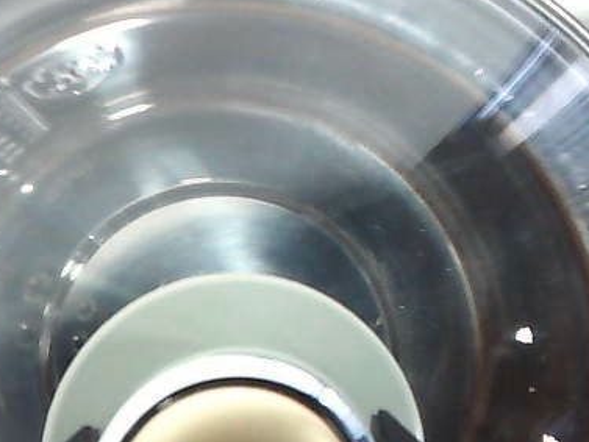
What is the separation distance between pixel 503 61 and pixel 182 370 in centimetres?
12.6

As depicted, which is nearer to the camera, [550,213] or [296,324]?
[296,324]

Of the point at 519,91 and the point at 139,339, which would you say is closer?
the point at 139,339

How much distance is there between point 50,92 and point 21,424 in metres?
0.12

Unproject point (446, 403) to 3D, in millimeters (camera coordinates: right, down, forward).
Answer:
(56, 67, 262)

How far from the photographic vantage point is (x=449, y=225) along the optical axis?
0.25 meters

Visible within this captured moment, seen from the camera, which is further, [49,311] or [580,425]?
[49,311]

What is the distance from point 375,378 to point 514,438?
0.13 m

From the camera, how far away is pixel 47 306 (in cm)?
25.2

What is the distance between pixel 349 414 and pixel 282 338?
2.0 cm

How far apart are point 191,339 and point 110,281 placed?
154 mm

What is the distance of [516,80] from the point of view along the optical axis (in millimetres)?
188

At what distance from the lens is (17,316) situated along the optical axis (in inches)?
9.47

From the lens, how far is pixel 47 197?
231 millimetres

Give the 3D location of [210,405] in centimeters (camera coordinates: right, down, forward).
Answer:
(-1.2, 2.6, 9.9)

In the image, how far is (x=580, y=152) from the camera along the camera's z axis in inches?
7.49

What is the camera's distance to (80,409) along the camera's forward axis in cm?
12.5

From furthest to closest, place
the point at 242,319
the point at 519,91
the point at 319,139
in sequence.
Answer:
1. the point at 319,139
2. the point at 519,91
3. the point at 242,319

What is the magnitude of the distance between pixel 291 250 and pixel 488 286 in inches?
2.83

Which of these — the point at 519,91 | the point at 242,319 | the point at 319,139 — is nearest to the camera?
the point at 242,319

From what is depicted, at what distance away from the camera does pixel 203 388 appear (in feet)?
0.33

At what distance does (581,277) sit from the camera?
0.20 meters

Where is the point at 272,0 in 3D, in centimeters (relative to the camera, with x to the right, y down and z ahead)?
(-0.6, -5.5, 18.4)
